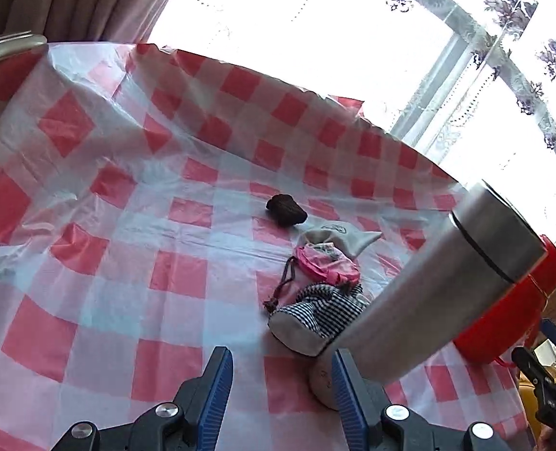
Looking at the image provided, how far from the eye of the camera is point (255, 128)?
550 millimetres

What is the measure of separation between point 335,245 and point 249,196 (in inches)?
6.68

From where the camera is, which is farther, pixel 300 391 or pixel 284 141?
pixel 284 141

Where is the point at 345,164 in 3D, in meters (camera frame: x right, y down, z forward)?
(0.145, -0.135, 0.626)

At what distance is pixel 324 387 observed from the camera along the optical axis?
22.2cm

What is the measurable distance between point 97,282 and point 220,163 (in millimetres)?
320

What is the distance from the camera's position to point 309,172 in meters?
0.609

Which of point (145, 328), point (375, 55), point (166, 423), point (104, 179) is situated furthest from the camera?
point (375, 55)

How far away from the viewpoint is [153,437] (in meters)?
0.056

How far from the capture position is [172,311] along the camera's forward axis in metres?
0.248

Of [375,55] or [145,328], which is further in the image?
[375,55]

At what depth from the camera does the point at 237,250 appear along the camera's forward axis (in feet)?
1.152

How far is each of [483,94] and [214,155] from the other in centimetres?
67.8

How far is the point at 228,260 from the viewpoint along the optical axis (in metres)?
0.331

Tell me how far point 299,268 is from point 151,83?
402 millimetres

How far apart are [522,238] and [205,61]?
0.545 m

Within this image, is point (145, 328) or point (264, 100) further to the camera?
point (264, 100)

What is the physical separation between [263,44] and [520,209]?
97.2 cm

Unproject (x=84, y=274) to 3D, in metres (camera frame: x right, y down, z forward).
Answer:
(-0.182, 0.038, 0.233)

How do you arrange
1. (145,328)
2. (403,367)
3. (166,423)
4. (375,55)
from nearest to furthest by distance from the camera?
(166,423) < (403,367) < (145,328) < (375,55)

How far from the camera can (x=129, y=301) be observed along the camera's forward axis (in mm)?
236

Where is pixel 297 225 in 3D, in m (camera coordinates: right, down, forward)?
(0.029, -0.001, 0.452)

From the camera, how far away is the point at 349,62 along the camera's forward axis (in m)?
0.600
